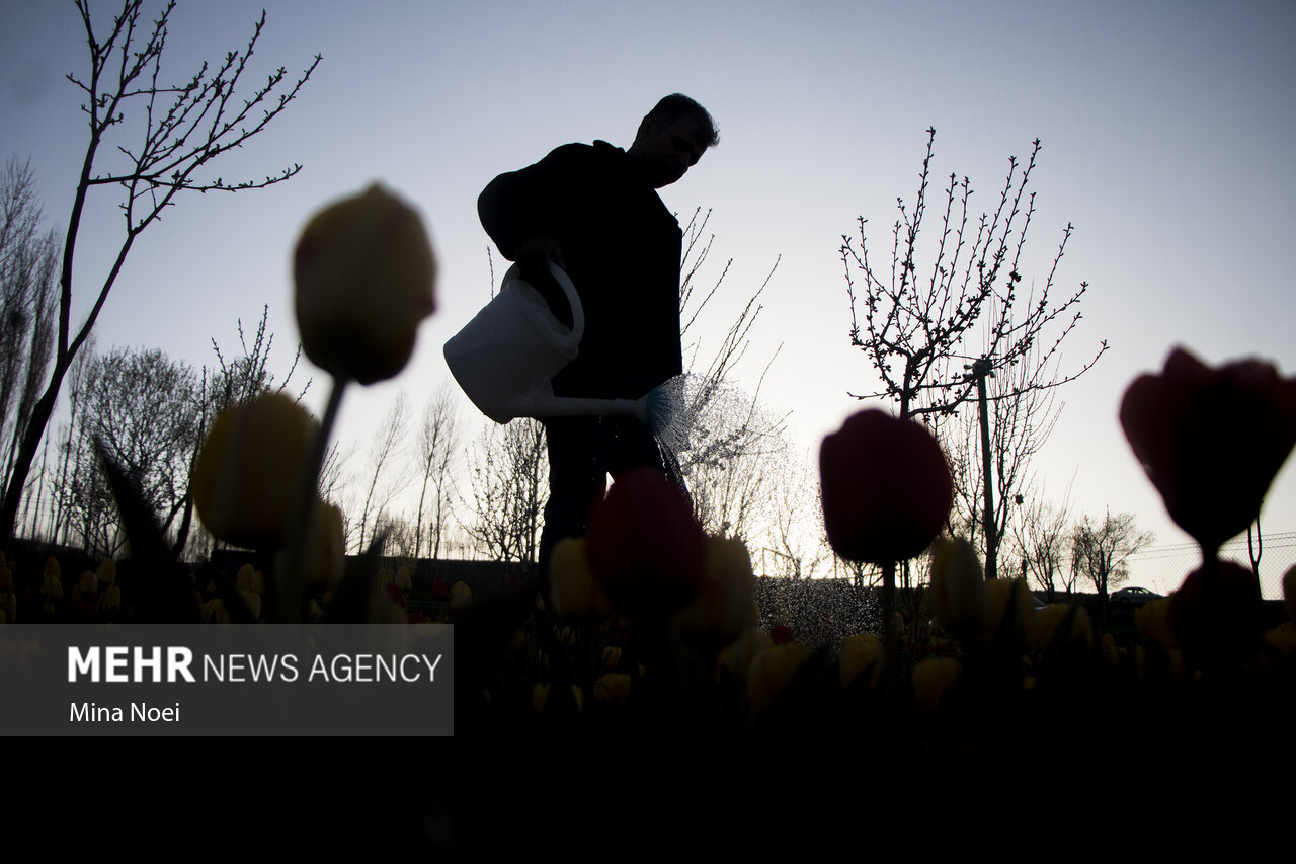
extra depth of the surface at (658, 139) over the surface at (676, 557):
2.2 meters.
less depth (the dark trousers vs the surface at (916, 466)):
The surface at (916, 466).
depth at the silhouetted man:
2.9 meters.
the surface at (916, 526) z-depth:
0.8 meters.
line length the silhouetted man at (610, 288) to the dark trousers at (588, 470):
0.6 meters.
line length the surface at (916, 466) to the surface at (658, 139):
2.4 meters.
